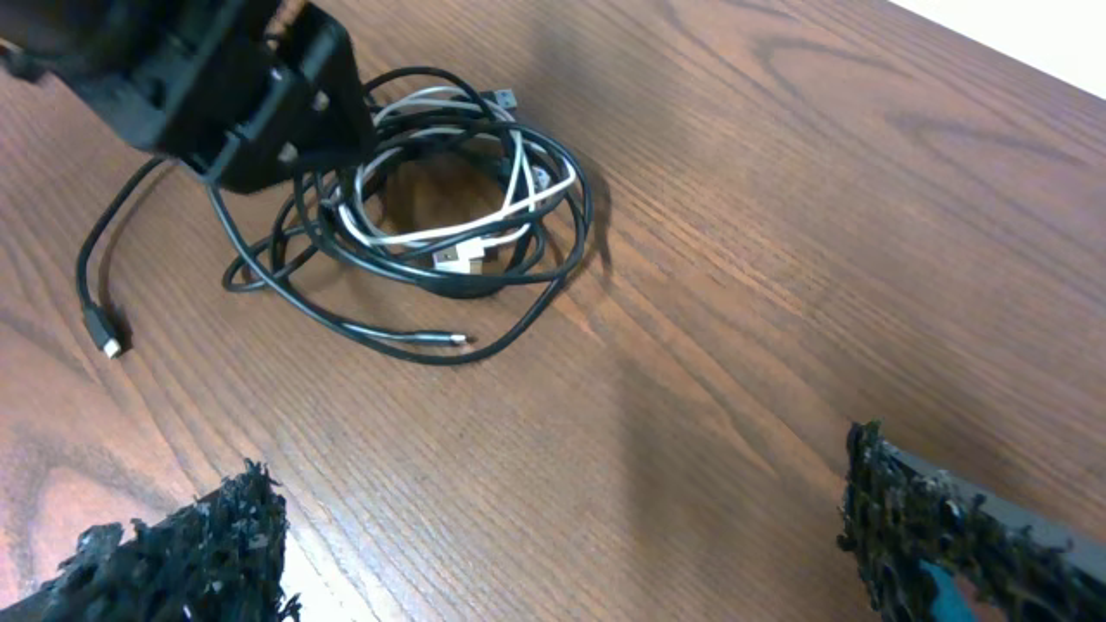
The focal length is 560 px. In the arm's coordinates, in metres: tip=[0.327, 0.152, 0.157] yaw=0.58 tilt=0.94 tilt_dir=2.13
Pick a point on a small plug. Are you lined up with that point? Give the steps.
Small plug: at (97, 325)
Spot straight below the gripper: (538, 577)
Offset right in the image ≈ -0.225 m
Offset up in the image ≈ 0.111 m
Image right, in the arm's axes = (cos(yaw), sin(yaw)) = (cos(0.58), sin(0.58)) = (0.836, 0.548)
Image up, in the arm's axes = (-sin(yaw), cos(yaw)) = (-0.548, 0.836)
Move = offset right × image right + offset up × image up = -0.225 × (0.836, 0.548) + 0.111 × (-0.548, 0.836) = (-0.249, -0.031) m
Goal = tip + move = (0.327, 0.152) + (-0.249, -0.031) = (0.078, 0.121) m
Length of the move = √((-0.249)² + (-0.031)²) = 0.251 m
Lined up (within 0.02 m)? 0.251 ≥ 0.02, so no
